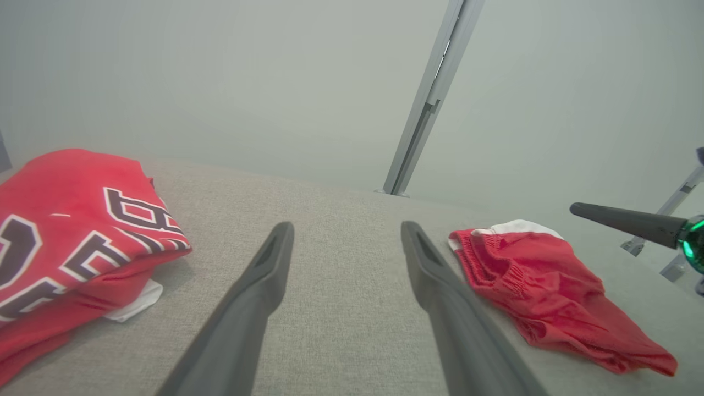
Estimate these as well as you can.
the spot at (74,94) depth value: 52.4 cm
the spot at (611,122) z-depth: 69.5 cm
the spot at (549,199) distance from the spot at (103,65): 116.2 cm
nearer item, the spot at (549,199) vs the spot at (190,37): the spot at (190,37)
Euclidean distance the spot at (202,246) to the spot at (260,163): 46.3 cm
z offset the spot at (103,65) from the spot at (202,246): 27.3 cm
